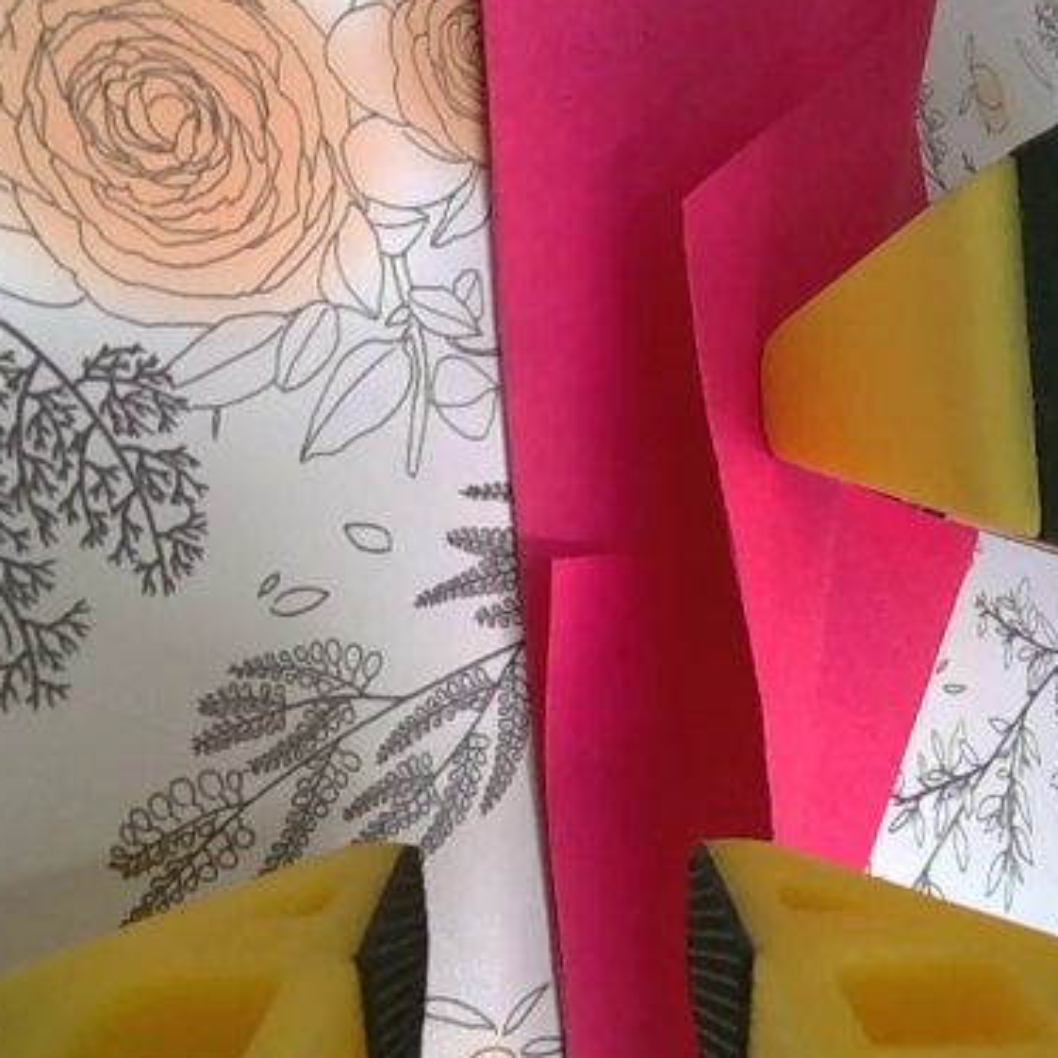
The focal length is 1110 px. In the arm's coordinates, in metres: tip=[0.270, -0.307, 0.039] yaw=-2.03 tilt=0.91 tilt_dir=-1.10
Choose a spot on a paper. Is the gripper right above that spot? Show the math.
Paper: pixel (697, 230)
Where the gripper would land: (413, 867)
Gap right in the picture ≈ 0.028 m
Gap up in the picture ≈ 0.071 m
Picture right, in the arm's axes = (cos(yaw), sin(yaw)) = (cos(-2.03), sin(-2.03)) = (-0.443, -0.896)
Picture up, in the arm's axes = (-sin(yaw), cos(yaw)) = (0.896, -0.443)
Move = gap right · picture right + gap up · picture up = 0.028 · (-0.443, -0.896) + 0.071 · (0.896, -0.443) = (0.051, -0.057) m
Goal = tip + move = (0.270, -0.307) + (0.051, -0.057) = (0.321, -0.364) m
Distance to move = √(0.051² + (-0.057)²) = 0.076 m
Lined up (within 0.02 m)? 0.076 ≥ 0.02, so no
